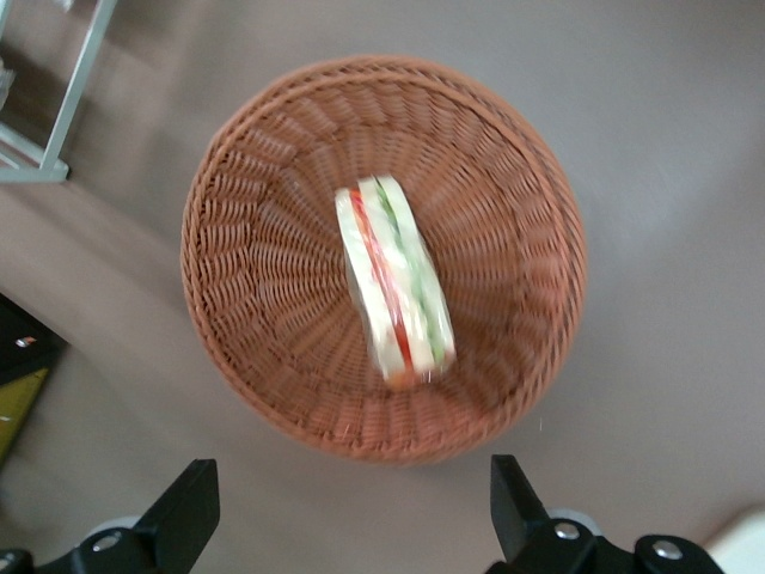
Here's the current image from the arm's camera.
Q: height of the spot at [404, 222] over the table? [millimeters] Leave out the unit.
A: 58
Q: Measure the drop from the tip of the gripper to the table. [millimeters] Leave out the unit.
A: 231
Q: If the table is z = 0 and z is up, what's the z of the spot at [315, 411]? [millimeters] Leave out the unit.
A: 35
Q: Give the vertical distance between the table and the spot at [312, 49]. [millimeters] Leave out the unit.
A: 0
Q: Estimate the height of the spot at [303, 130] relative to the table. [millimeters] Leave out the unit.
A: 24
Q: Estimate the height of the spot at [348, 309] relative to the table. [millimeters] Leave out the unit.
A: 17
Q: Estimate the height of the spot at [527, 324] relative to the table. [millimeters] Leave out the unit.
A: 31
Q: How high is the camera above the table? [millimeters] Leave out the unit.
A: 375
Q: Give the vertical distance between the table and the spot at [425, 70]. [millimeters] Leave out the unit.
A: 54
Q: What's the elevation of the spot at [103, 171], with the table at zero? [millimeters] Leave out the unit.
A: 0
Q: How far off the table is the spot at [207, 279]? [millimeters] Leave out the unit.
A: 42
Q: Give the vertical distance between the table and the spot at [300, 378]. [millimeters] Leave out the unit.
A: 18
